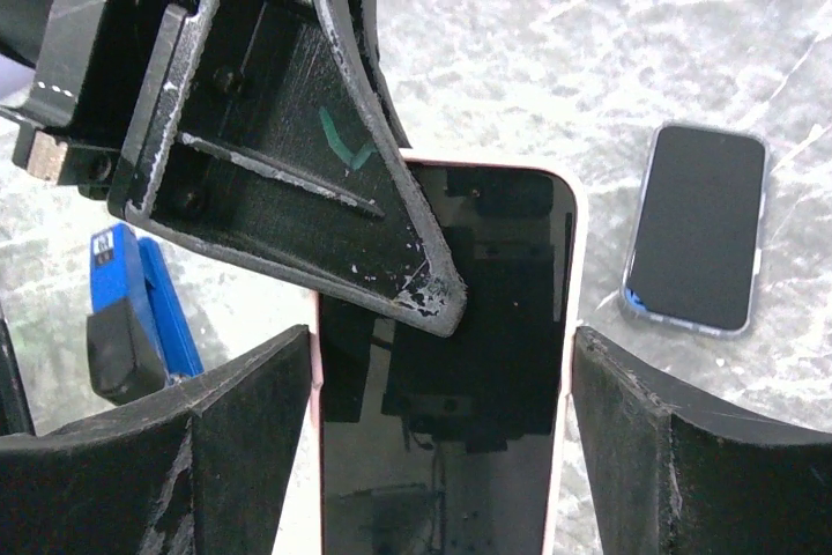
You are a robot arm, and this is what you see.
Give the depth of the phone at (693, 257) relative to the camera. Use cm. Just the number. 30.7
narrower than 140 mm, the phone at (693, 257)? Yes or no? Yes
